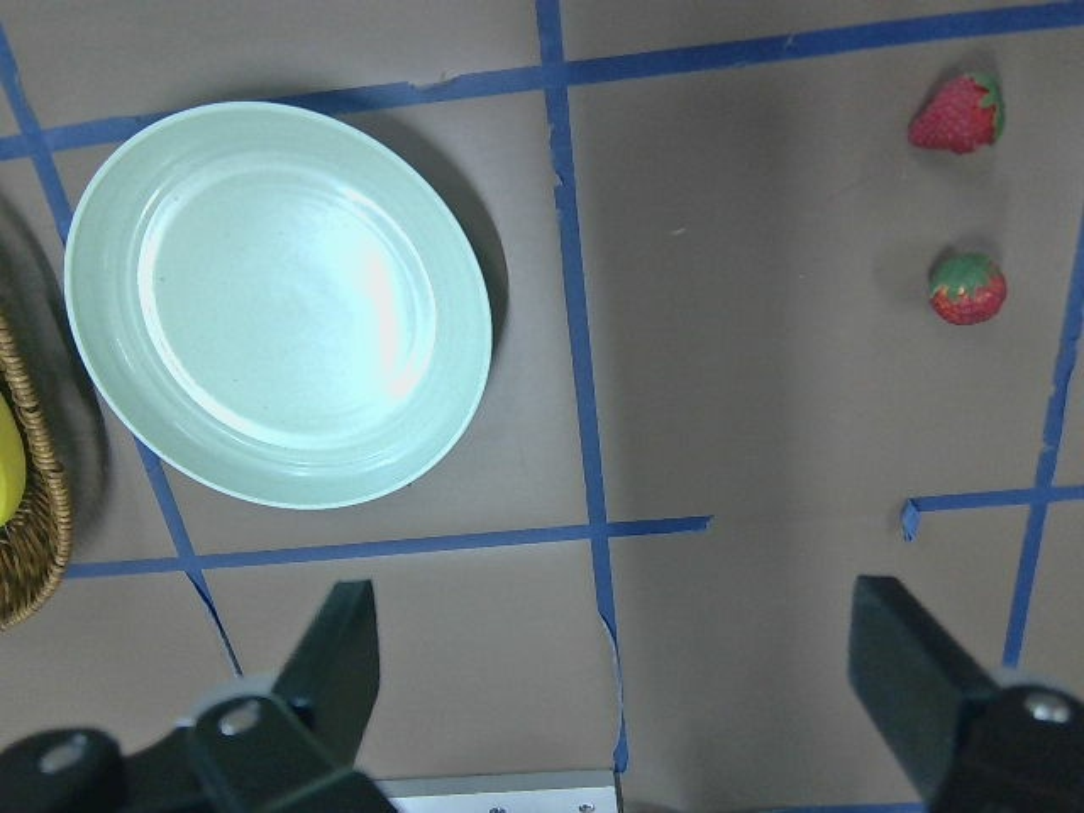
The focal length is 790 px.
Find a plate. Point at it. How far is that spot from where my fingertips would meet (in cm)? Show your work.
Where the fingertips would meet: pixel (612, 596), depth ~ 15.9 cm
Plate: pixel (280, 305), depth ~ 38.0 cm
Ahead = object depth - fingertip depth = 38.0 - 15.9 = 22.1 cm
Right of the fingertips ~ -14.3 cm
Down from the fingertips ~ -8.6 cm
Straight-line distance = sqrt(ahead**2 + right**2 + down**2) = sqrt(22.1**2 + (-14.3)**2 + (-8.6)**2) = 27.7 cm
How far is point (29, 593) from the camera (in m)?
0.424
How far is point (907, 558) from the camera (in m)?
0.440
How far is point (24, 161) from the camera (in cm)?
36.1
